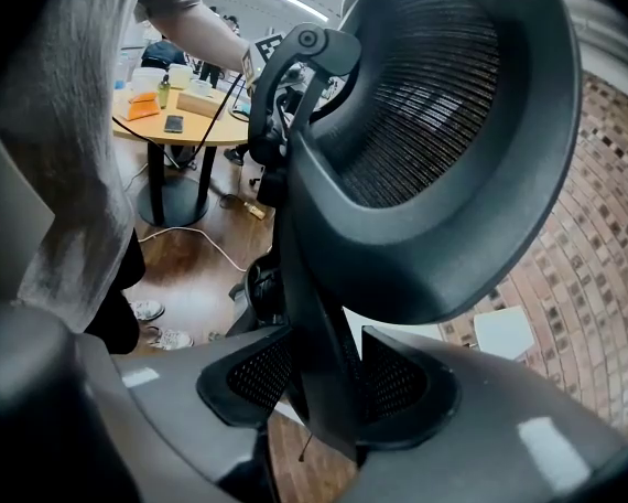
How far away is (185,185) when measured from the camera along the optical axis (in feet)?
3.99

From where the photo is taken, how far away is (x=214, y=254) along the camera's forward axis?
1090 mm

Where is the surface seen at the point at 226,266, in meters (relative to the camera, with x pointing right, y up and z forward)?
(-0.610, -0.104, 1.097)

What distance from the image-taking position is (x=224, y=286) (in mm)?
1018

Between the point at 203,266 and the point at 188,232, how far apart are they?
0.30m

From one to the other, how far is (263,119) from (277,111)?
0.03 metres

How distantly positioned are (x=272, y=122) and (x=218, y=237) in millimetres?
1132

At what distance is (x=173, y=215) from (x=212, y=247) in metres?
0.40

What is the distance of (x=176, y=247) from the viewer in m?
0.96

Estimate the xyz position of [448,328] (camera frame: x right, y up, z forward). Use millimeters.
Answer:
(618, -362, 595)

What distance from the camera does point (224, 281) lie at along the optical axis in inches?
40.70

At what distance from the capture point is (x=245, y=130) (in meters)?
0.72

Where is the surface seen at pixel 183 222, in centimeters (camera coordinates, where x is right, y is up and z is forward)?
(-96.8, 20.9, 106.2)

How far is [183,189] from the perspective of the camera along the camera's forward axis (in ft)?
3.91

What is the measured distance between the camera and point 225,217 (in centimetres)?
129.5

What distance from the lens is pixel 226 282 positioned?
1.04m
